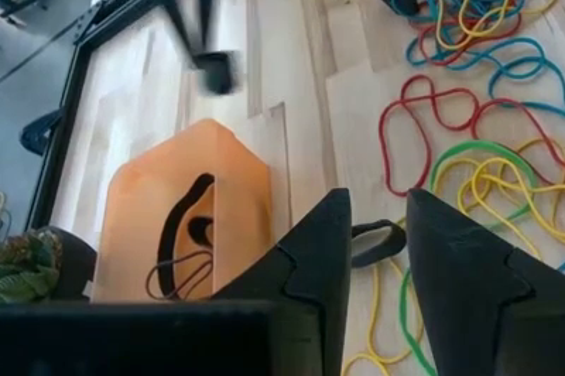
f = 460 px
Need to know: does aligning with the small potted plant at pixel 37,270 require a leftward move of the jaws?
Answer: Yes.
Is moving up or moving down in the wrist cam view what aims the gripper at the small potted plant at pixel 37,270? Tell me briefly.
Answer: Go down to aim at the small potted plant at pixel 37,270.
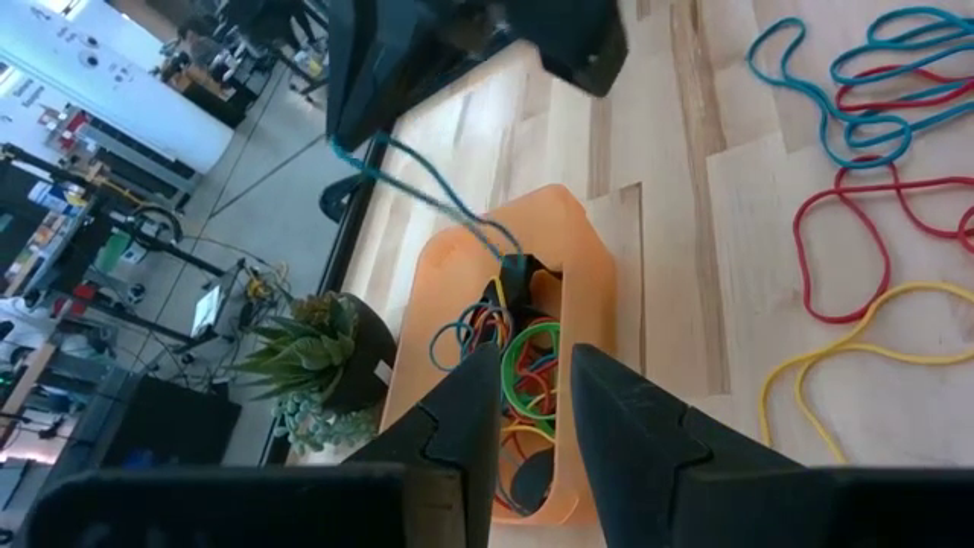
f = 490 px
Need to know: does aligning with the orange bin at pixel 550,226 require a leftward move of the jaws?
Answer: No.
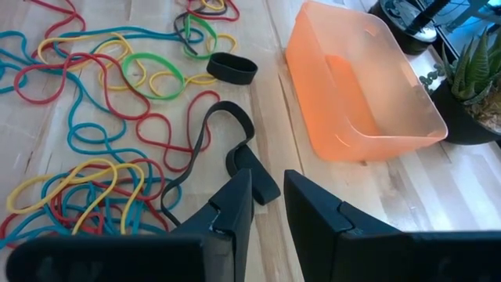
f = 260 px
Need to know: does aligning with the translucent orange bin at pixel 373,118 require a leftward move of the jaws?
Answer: No.
